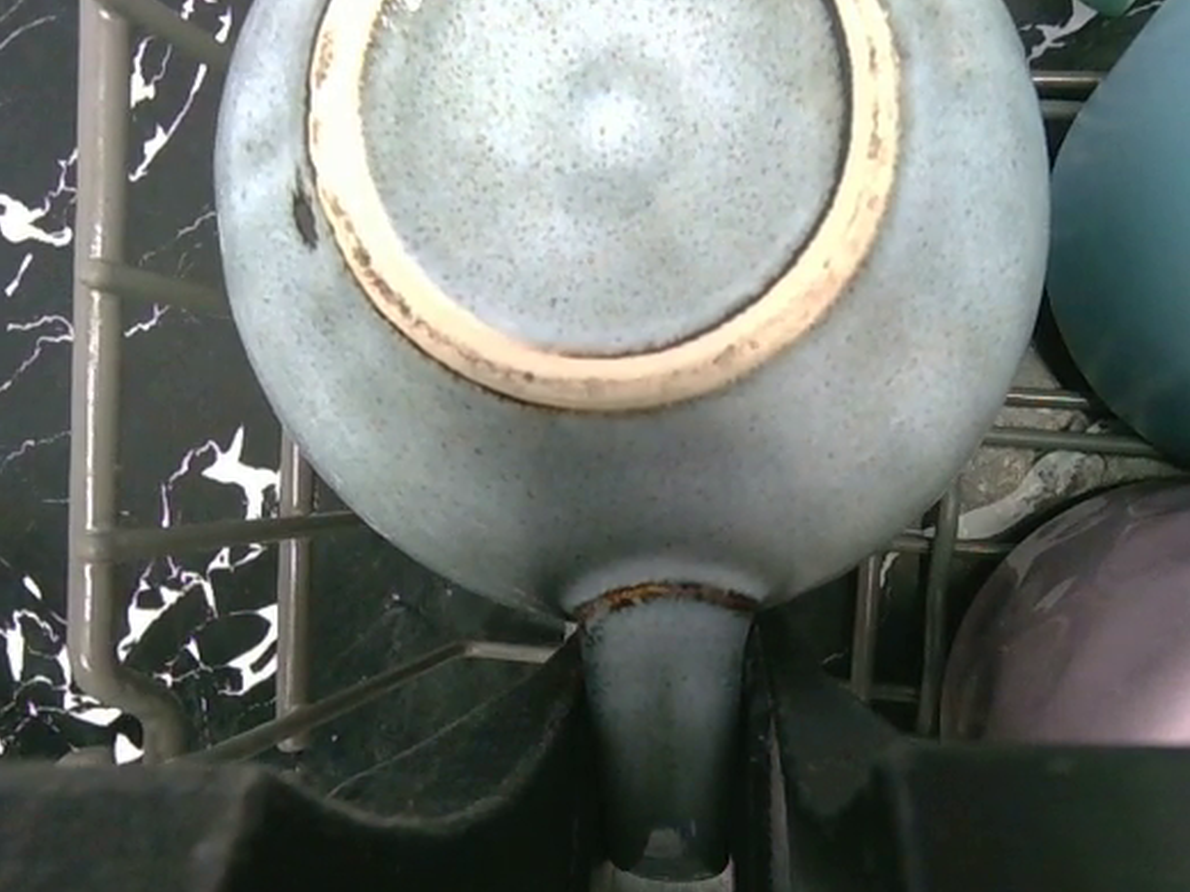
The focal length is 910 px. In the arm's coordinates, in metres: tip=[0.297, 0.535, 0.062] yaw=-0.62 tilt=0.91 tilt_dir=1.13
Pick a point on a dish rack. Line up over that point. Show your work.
Dish rack: at (118, 12)
Where the gripper would land: (726, 599)
Gap right in the image ≈ -0.044 m
Gap up in the image ≈ 0.069 m
Image right, in the arm's axes = (cos(yaw), sin(yaw)) = (cos(-0.62), sin(-0.62)) = (0.814, -0.581)
Image up, in the arm's axes = (-sin(yaw), cos(yaw)) = (0.581, 0.814)
Move = gap right * image right + gap up * image up = -0.044 * (0.814, -0.581) + 0.069 * (0.581, 0.814) = (0.004, 0.082) m
Goal = tip + move = (0.297, 0.535) + (0.004, 0.082) = (0.301, 0.617) m
Distance to move = sqrt(0.004^2 + 0.082^2) = 0.082 m
Lined up already (within 0.02 m)? 0.082 >= 0.02, so no
